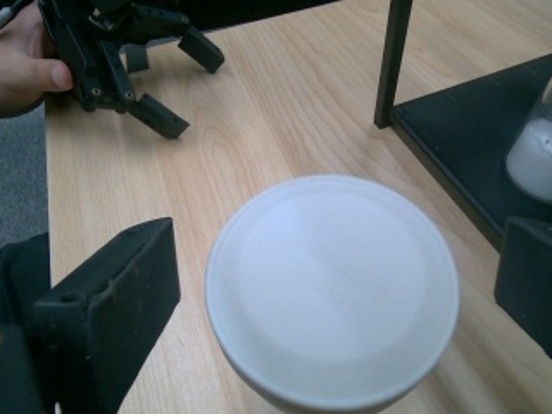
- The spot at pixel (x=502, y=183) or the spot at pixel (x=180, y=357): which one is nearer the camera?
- The spot at pixel (x=180, y=357)
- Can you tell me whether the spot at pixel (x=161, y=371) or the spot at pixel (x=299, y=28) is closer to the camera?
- The spot at pixel (x=161, y=371)
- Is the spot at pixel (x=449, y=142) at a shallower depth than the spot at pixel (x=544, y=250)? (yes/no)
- No
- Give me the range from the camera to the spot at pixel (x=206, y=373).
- 20.4 cm
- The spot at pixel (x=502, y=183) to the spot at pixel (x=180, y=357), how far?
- 23.1 cm
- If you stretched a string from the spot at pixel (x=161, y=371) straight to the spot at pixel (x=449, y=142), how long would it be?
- 24.6 cm
